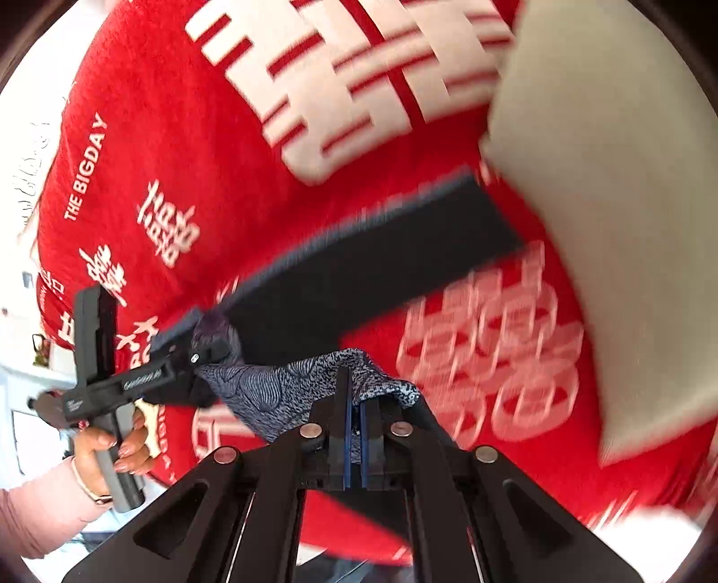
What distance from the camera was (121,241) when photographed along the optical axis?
0.432 meters

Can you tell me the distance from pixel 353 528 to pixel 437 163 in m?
0.471

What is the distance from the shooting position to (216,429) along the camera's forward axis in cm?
39.4

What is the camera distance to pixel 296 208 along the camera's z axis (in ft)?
1.346

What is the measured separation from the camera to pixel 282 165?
355 millimetres

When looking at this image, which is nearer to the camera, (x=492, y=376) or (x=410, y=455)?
(x=410, y=455)

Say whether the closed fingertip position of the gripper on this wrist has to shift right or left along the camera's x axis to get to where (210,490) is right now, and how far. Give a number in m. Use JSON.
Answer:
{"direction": "left", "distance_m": 0.039}

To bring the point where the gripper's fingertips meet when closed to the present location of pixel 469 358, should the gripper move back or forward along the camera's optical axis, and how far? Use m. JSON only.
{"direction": "forward", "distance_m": 0.111}

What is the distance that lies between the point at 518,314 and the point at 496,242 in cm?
8.0

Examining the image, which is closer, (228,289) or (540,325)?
(540,325)

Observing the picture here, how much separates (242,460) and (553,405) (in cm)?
24.0

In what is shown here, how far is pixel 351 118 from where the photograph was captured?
30.3 centimetres

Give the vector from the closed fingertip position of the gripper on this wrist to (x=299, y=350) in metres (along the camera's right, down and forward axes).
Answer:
(-0.071, 0.022, 0.222)

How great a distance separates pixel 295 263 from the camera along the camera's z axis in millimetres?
411

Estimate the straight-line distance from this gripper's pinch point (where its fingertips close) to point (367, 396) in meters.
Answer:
0.027

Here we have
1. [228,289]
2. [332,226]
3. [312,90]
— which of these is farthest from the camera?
[228,289]

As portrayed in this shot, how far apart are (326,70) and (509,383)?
1.306 feet

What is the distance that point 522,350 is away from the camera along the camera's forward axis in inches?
8.44

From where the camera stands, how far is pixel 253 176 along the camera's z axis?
0.366 metres

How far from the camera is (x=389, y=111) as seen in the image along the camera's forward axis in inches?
11.57

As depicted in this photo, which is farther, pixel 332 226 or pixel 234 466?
pixel 332 226

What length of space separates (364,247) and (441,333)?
0.150 metres

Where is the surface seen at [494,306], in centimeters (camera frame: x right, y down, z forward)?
(13.5, 0.1, 24.1)

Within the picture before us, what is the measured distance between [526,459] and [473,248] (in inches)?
8.51

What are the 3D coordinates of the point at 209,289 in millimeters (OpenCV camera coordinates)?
(-316, -36, 550)

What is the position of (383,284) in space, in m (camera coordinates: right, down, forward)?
(0.034, -0.023, 0.316)

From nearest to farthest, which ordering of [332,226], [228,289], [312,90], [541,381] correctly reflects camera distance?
[541,381], [312,90], [332,226], [228,289]
